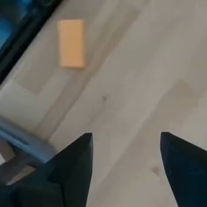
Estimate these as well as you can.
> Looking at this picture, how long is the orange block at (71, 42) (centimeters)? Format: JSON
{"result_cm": 6.5}
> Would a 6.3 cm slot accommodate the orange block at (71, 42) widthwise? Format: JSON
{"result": true}
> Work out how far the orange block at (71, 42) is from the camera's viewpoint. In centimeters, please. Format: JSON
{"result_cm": 26.4}
